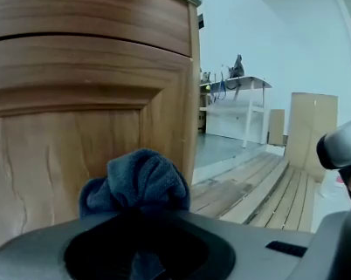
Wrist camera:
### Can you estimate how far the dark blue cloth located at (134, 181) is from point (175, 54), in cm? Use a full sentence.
As the crow flies, point (175, 54) to the dark blue cloth located at (134, 181) is 11.4 cm.

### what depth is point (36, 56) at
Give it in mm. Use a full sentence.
Relative to the camera, point (36, 56) sits at a depth of 44 mm.

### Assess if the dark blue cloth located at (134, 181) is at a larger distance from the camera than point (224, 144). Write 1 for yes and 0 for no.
0

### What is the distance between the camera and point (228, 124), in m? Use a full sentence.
From the viewpoint of this photo, point (228, 124) is 2.138 m away.

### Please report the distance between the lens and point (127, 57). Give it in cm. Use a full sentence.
Seen from the camera, point (127, 57) lies at a depth of 8.3 cm.

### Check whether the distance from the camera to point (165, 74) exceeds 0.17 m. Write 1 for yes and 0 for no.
0

